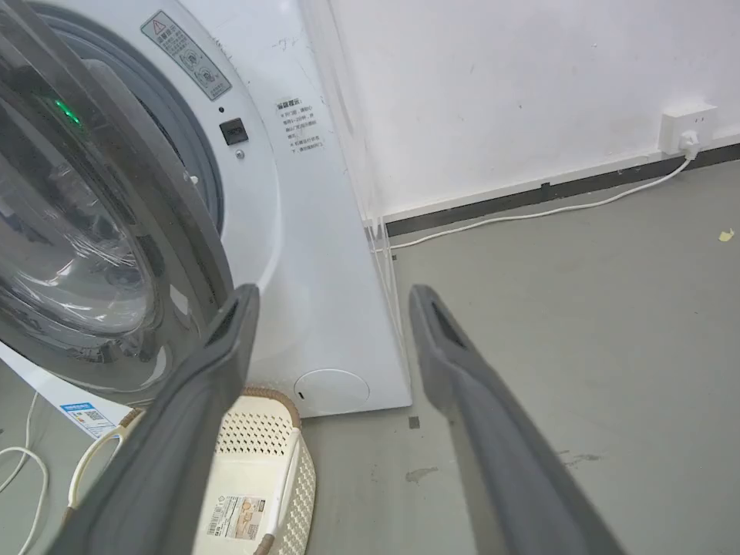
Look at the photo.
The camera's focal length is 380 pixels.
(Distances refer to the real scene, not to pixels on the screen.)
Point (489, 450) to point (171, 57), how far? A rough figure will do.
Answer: Roughly 38 centimetres
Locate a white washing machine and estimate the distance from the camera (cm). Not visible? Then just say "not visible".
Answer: (303, 232), 40 centimetres
